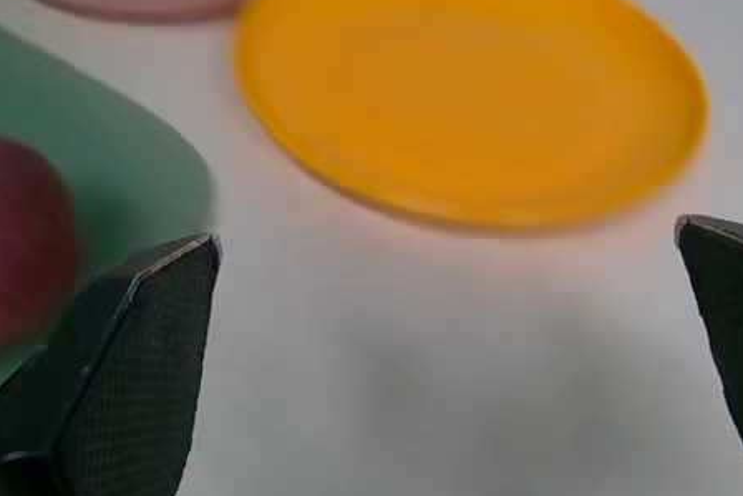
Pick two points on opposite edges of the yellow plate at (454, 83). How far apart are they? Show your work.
Physical span ≈ 20.3 cm
Edge pixels: (238, 42), (702, 131)
Span in the image = √((702 − 238)² + (131 − 42)²) = 472 px
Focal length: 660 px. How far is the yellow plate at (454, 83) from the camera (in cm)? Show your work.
Depth = focal length × physical span / span in the image = 660 × 20.3 / 472 = 28.4 cm
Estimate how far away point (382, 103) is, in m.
0.29
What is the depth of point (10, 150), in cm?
17.0
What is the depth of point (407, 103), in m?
0.29
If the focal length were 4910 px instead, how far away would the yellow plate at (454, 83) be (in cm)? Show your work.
Depth = focal length × physical span / span in the image = 4910 × 20.3 / 472 = 211.2 cm
